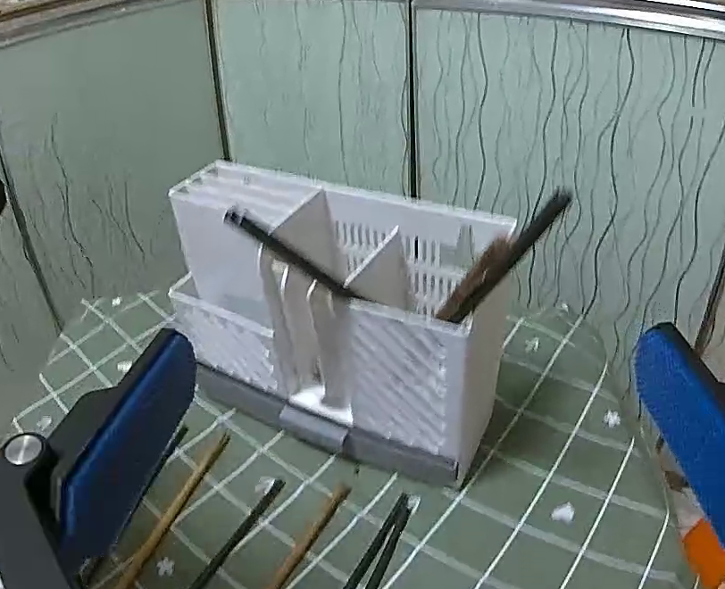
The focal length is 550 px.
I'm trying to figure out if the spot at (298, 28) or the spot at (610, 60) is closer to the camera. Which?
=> the spot at (610, 60)
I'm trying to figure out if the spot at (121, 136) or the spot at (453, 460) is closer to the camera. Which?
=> the spot at (453, 460)
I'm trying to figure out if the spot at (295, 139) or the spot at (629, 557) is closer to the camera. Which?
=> the spot at (629, 557)
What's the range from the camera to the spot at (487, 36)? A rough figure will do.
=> around 60 cm
